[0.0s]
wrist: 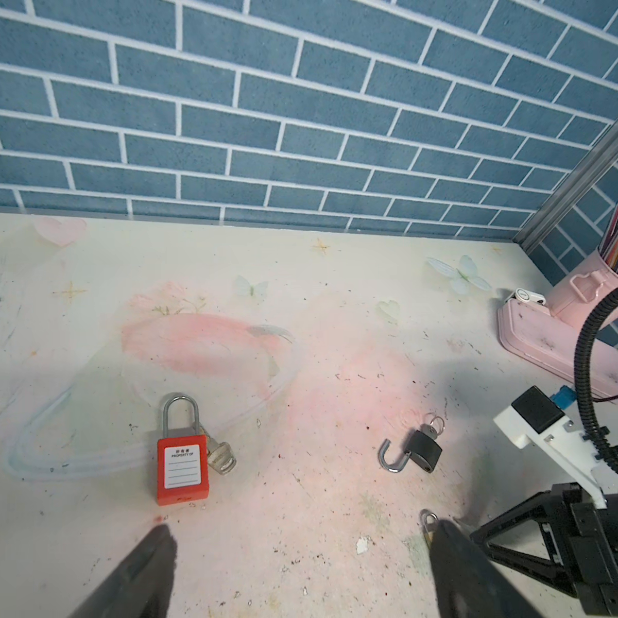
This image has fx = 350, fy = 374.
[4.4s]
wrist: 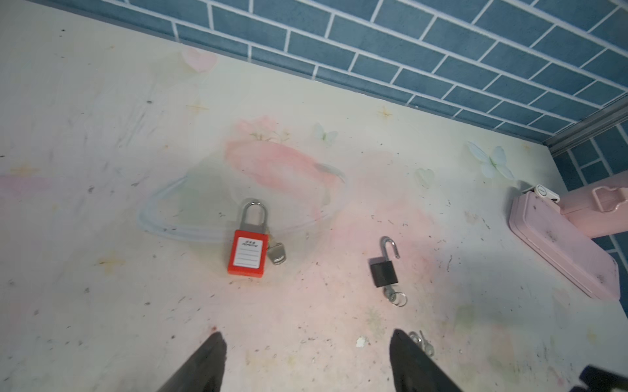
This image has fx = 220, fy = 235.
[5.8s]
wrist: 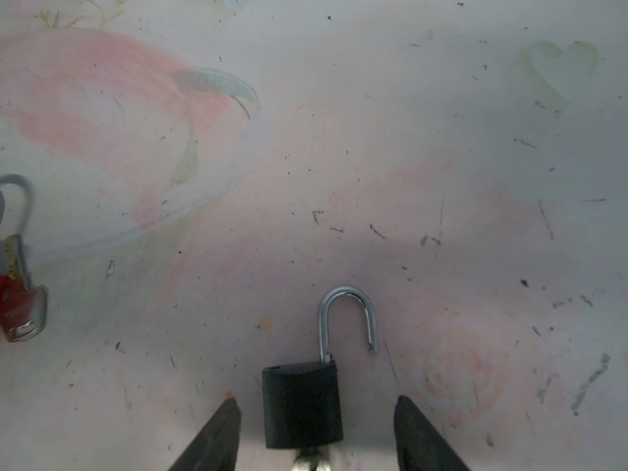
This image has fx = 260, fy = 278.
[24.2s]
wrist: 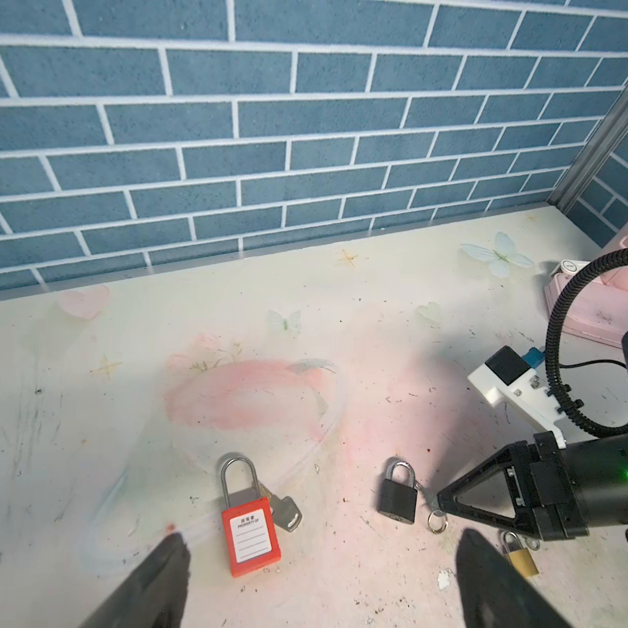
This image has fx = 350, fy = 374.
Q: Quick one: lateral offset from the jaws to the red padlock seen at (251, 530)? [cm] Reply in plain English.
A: Lining my fingers up with the red padlock seen at (251, 530) takes a sideways move of 5 cm left.
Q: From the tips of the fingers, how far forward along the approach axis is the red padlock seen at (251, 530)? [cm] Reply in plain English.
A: Projected onto the approach axis, the distance from the fingertips to the red padlock seen at (251, 530) comes to 13 cm.
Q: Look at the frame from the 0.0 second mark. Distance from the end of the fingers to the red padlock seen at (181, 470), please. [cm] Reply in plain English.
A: The red padlock seen at (181, 470) lies roughly 21 cm from the fingertips.
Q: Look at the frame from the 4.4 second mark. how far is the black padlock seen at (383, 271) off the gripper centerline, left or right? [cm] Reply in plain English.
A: Lining my fingers up with the black padlock seen at (383, 271) takes a sideways move of 11 cm right.
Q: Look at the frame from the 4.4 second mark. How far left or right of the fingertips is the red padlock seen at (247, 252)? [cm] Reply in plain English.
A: The lateral shift required before the jaws line up with the red padlock seen at (247, 252) is 6 cm left.
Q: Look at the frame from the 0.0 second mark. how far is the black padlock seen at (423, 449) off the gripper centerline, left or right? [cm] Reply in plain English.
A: The lateral offset of the black padlock seen at (423, 449) from the gripper fingertips is 13 cm right.
